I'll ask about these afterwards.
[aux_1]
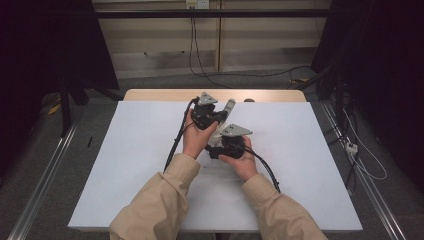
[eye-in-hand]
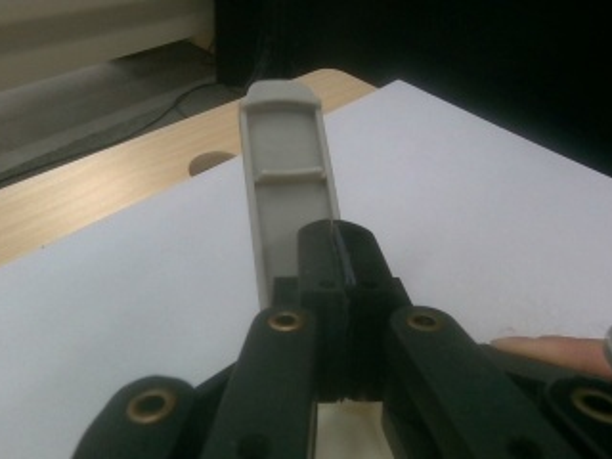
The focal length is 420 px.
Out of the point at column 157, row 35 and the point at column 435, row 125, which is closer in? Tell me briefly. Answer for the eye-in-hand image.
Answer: Going with the point at column 435, row 125.
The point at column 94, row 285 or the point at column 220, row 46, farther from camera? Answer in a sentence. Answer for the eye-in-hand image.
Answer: The point at column 220, row 46 is the farther one.
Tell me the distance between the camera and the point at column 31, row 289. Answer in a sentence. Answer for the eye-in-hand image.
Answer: It's 23.4 cm away.
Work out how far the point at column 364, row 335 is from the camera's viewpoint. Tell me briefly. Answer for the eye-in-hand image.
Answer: Roughly 8.2 cm.
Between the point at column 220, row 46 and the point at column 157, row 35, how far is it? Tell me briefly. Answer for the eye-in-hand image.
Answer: About 22.5 cm apart.
